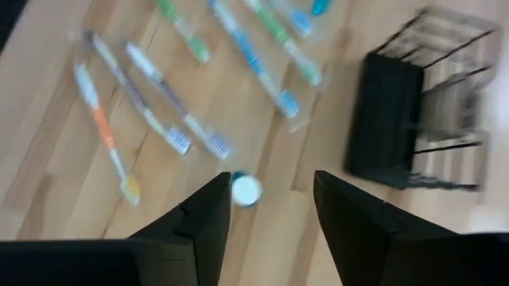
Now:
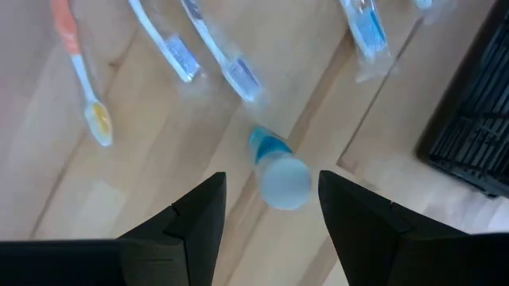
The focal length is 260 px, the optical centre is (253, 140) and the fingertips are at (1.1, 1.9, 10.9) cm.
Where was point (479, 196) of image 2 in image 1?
[397, 190]
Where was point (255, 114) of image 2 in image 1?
[230, 165]
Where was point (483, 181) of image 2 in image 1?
[393, 179]
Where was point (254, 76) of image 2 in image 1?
[224, 142]
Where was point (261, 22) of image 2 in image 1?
[224, 110]
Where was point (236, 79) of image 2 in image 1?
[214, 146]
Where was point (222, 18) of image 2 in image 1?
[200, 112]
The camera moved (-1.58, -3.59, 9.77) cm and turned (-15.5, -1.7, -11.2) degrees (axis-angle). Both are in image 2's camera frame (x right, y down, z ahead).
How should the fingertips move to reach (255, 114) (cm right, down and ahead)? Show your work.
Match in image 1: (230, 165)
Lens distortion: small
Without the rotation = (230, 165) rotated by (15.5, 1.7, 11.2) degrees = (240, 90)
Disparity in y = 90 - 114 = -24 px
Pixels from centre = 90 - 140 = -50 px
Depth = (focal length * move down - pixels from centre * move ahead) / disparity = (260 * (-3.59) - (-50) * 9.77) / (-24) = (-933.4 - (-488.5)) / (-24) = -444.9 / (-24) = 18.5 cm
Right of the camera = (x - centre x) * depth / focal length = (255 - 253) * 18.5 / 260 = 0.1 cm
Down from the camera = (y - centre y) * depth / focal length = (114 - 140) * 18.5 / 260 = -1.9 cm
From the fingertips = (right, down, depth) - fingertips = (0.1, -1.9, 18.5) - (1.1, 1.9, 10.9) = (-1.0, -3.8, 7.6) cm
Is that point where the fingertips would close? no
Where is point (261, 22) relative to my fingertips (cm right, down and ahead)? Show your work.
Match in image 1: (224, 110)
Lens distortion: small
Without the rotation = (224, 110) rotated by (15.5, 1.7, 11.2) degrees = (244, 30)
Disparity in x = 244 - 261 = -17 px
Pixels from centre = 244 - 253 = -9 px
Depth = (focal length * move right - pixels from centre * move ahead) / disparity = (260 * (-1.58) - (-9) * 9.77) / (-17) = (-410.8 - (-87.93)) / (-17) = -322.87 / (-17) = 19.0 cm
Right of the camera = (x - centre x) * depth / focal length = (261 - 253) * 19.0 / 260 = 0.6 cm
Down from the camera = (y - centre y) * depth / focal length = (22 - 140) * 19.0 / 260 = -8.6 cm
From the fingertips = (right, down, depth) - fingertips = (0.6, -8.6, 19.0) - (1.1, 1.9, 10.9) = (-0.5, -10.5, 8.1) cm
Is that point where the fingertips would close? no
